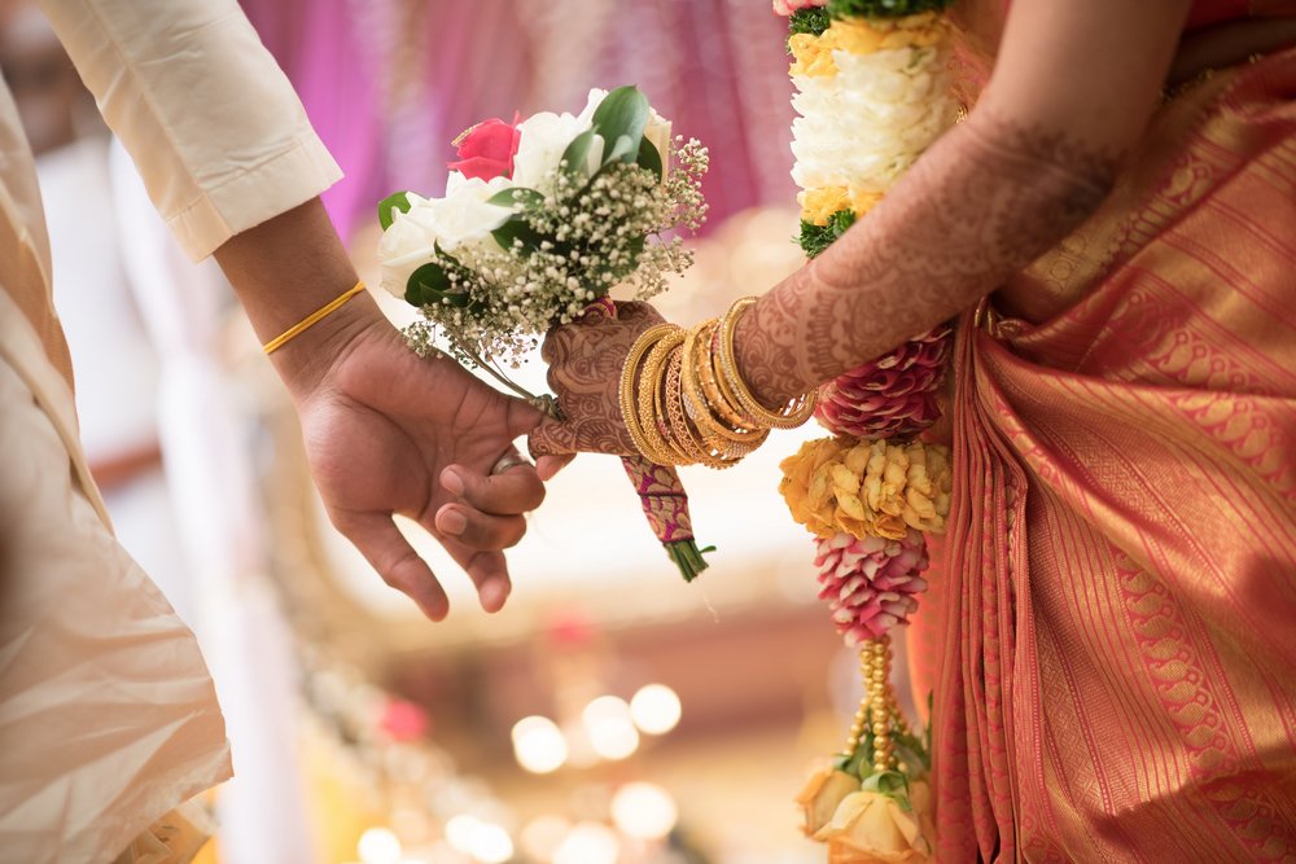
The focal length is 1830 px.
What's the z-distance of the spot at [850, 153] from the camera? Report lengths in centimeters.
81.7 cm

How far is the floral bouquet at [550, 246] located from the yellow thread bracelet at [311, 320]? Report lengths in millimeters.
176 mm

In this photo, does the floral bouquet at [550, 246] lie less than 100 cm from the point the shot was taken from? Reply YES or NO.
YES

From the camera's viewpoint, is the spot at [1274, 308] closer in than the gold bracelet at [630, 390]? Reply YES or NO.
YES

